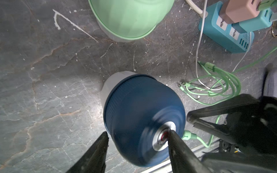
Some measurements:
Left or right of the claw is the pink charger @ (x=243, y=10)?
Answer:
Right.
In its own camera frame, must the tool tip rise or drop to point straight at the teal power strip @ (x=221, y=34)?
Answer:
Up.
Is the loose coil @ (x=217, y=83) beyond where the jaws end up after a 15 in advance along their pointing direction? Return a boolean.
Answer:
False
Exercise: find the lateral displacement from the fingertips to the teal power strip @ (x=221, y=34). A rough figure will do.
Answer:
8 in right.
